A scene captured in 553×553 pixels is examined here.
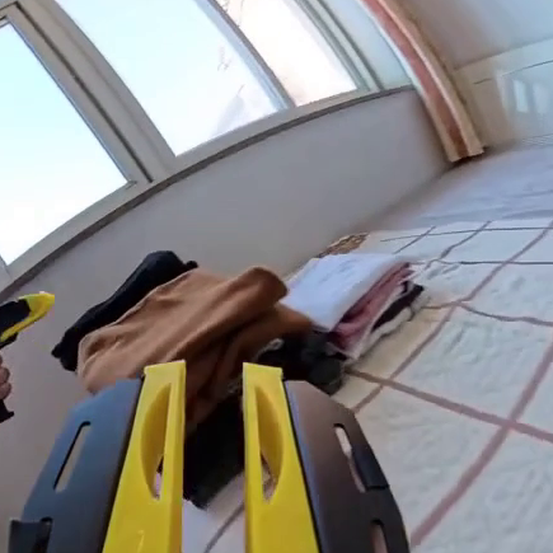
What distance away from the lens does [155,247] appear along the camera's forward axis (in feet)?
3.700

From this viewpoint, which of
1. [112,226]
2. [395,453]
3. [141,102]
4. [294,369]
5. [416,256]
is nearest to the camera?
[395,453]

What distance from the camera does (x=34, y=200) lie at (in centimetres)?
114.4

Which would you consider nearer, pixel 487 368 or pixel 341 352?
pixel 487 368

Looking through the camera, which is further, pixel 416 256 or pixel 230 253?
pixel 230 253

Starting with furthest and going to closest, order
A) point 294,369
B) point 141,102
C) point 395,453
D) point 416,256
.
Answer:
1. point 141,102
2. point 416,256
3. point 294,369
4. point 395,453

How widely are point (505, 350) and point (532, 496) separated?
8.42 inches

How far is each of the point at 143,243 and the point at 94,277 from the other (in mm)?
188

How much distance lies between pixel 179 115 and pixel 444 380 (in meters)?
1.401

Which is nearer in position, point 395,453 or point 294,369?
point 395,453

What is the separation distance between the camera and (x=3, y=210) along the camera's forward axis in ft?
3.563

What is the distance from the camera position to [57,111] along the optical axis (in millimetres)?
1205

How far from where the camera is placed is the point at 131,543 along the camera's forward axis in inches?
1.98

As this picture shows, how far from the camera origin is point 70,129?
122.4 cm

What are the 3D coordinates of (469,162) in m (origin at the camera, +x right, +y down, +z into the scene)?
(0.982, -0.650, 1.749)

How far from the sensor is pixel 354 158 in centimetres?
152.2

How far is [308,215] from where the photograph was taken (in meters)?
1.374

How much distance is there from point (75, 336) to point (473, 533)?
2.366ft

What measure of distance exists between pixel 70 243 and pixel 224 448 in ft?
2.979

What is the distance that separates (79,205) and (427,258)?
1145 mm

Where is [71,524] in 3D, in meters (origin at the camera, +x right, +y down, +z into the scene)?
(-0.042, 0.048, 0.052)

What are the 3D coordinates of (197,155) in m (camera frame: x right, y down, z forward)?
(-0.264, -0.447, 1.281)

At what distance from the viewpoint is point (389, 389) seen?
424 millimetres
